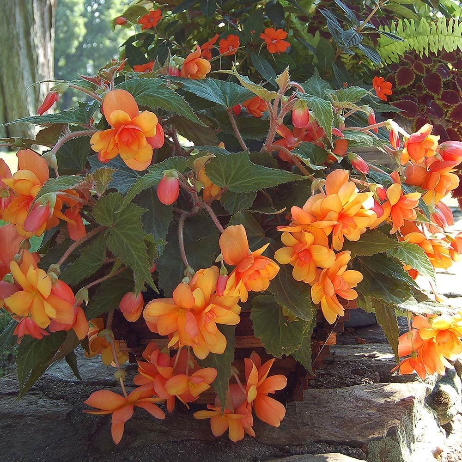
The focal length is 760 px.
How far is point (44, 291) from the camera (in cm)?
76.1
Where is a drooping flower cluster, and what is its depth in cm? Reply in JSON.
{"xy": [247, 402], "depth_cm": 91.5}
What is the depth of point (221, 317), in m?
0.800
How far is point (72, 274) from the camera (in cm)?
83.1
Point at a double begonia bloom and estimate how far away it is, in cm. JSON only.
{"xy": [127, 131], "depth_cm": 79.0}
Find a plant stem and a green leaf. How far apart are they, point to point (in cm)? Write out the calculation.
Plant stem: pixel (79, 243), depth ≈ 83.8 cm
Green leaf: pixel (244, 173), depth ≈ 84.0 cm
Difference across the image ≈ 19.6 cm
Depth difference = 84.0 - 83.8 = 0.2 cm
Total distance = √(difference across the image² + depth difference²) = √(19.6² + 0.2²) = 19.6 cm
